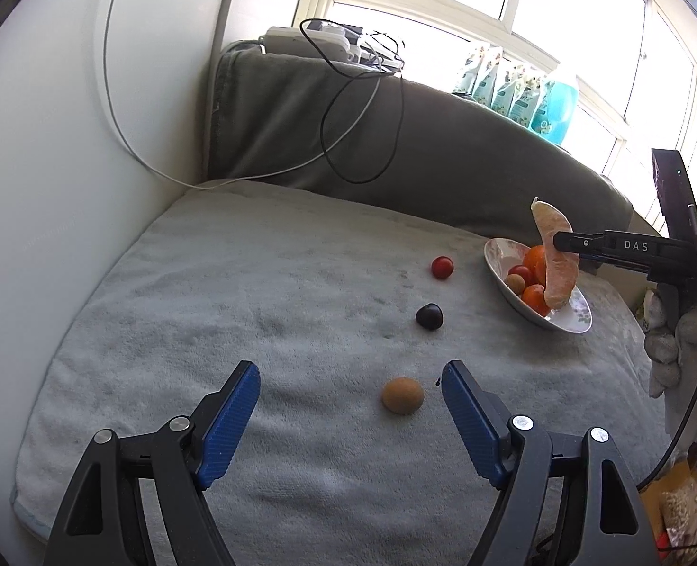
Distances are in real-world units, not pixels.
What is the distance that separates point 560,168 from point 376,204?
33.4 centimetres

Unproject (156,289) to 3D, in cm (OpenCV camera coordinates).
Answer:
(-16.4, 0.5, 21.0)

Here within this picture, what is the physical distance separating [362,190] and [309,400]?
333 mm

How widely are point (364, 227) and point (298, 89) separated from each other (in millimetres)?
211

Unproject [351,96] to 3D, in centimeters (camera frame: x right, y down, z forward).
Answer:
(0.4, -24.8, 33.2)

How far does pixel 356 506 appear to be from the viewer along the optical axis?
0.415 feet

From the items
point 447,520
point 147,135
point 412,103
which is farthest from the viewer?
point 412,103

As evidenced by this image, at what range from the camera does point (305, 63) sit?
11.91 inches

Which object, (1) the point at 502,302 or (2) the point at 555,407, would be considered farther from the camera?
(1) the point at 502,302

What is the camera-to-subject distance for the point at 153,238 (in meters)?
0.26

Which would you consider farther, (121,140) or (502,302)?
(502,302)

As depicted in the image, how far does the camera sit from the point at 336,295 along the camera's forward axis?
259 mm

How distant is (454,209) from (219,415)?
450 mm

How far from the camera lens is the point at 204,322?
199 mm

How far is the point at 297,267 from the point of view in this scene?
0.904 feet

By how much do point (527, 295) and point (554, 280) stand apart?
2.43 inches

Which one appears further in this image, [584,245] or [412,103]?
[412,103]

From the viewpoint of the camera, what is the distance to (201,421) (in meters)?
0.07

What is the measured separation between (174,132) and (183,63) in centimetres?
9.1

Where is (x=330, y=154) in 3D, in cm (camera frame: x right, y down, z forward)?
(-2.6, -18.3, 38.9)

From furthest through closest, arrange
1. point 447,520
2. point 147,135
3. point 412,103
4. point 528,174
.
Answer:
point 528,174 > point 412,103 > point 147,135 > point 447,520

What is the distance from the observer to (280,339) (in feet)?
0.68

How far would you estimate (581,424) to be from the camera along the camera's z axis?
18.7cm
